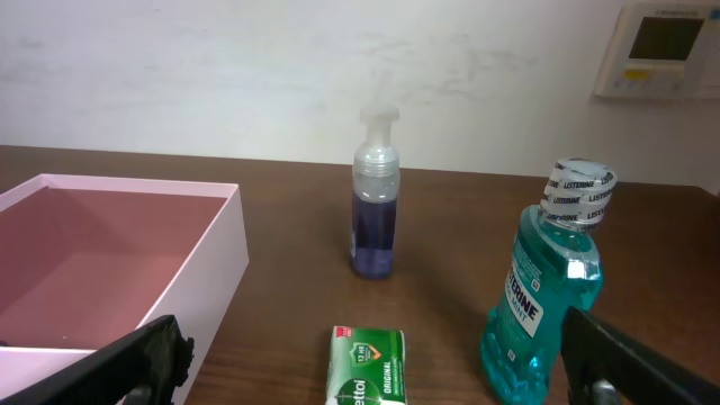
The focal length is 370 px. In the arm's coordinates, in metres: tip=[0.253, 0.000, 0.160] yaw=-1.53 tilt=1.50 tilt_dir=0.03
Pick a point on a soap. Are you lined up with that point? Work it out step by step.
Soap: pixel (368, 366)
Where the gripper would land if lowered straight down: below the image
Offset right in the image ≈ 0.014 m
Offset up in the image ≈ 0.097 m
Image right, in the arm's axes = (cos(yaw), sin(yaw)) = (cos(-1.53), sin(-1.53)) = (0.041, -0.999)
Image up, in the arm's axes = (-sin(yaw), cos(yaw)) = (0.999, 0.041)
Move = offset right × image right + offset up × image up = 0.014 × (0.041, -0.999) + 0.097 × (0.999, 0.041) = (0.097, -0.010) m
Target = tip + move = (0.253, 0.000) + (0.097, -0.010) = (0.350, -0.010) m
Length of the move = √(0.097² + (-0.010)²) = 0.098 m
Lined up (within 0.02 m)? 0.098 ≥ 0.02, so no
